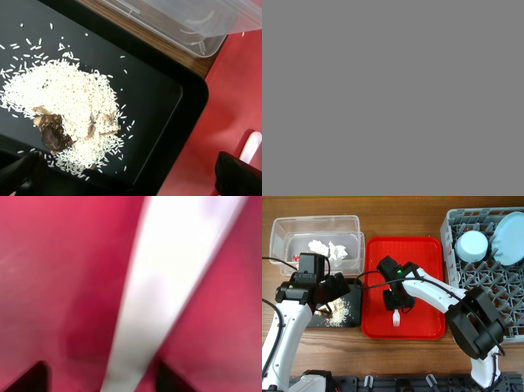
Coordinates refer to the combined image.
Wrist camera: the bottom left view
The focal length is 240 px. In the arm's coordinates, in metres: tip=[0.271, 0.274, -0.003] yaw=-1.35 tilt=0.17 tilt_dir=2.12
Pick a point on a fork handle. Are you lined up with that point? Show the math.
Fork handle: at (176, 271)
Going straight down, the gripper lands at: (101, 367)
Gap right in the image ≈ 0.023 m
Gap up in the image ≈ 0.047 m
Image right, in the arm's axes = (cos(yaw), sin(yaw)) = (cos(-1.35), sin(-1.35)) = (0.219, -0.976)
Image up, in the arm's axes = (-sin(yaw), cos(yaw)) = (0.976, 0.219)
Move = gap right * image right + gap up * image up = 0.023 * (0.219, -0.976) + 0.047 * (0.976, 0.219) = (0.051, -0.012) m
New position = tip + move = (0.271, 0.274) + (0.051, -0.012) = (0.322, 0.262) m
Distance to move = sqrt(0.051^2 + (-0.012)^2) = 0.052 m
Lined up (within 0.02 m)? 0.052 >= 0.02, so no
